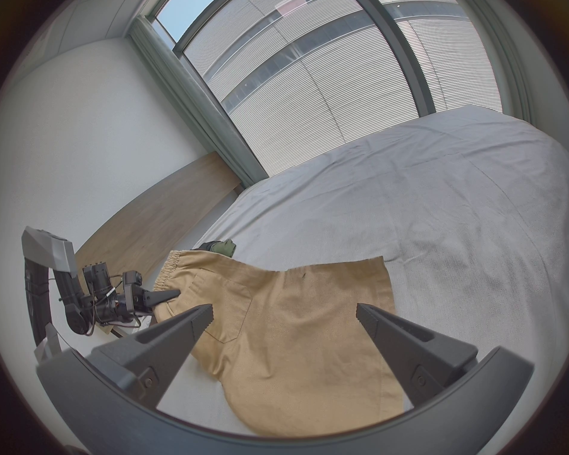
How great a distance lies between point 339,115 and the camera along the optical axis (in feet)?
2.999

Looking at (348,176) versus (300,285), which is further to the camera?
(348,176)

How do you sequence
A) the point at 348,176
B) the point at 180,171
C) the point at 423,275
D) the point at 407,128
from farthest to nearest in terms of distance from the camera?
the point at 180,171 > the point at 407,128 > the point at 348,176 > the point at 423,275

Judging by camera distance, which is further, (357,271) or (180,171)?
(180,171)

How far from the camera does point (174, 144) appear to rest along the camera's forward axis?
3.370ft

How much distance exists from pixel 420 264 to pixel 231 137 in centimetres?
139.7

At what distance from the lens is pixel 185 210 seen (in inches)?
37.75

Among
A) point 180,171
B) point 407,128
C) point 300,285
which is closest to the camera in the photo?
point 300,285

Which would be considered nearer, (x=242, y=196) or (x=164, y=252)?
(x=164, y=252)

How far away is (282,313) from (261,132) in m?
1.335

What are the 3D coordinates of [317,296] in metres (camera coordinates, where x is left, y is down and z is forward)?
(-0.051, 0.108, 0.227)

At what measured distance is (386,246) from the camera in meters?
0.235

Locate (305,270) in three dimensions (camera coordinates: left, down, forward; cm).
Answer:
(-3.7, 7.4, 26.6)

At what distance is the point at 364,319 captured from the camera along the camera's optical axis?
77 mm

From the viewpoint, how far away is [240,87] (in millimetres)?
972

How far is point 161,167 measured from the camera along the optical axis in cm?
91.7

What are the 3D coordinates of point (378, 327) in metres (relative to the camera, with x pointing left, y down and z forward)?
(-0.048, 0.051, 0.063)

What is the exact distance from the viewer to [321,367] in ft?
0.506

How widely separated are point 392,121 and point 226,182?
1385 mm

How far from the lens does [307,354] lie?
0.573 feet

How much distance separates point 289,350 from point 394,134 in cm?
94.2

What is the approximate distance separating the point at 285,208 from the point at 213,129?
1.077 meters

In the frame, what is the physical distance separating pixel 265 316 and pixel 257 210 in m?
0.562
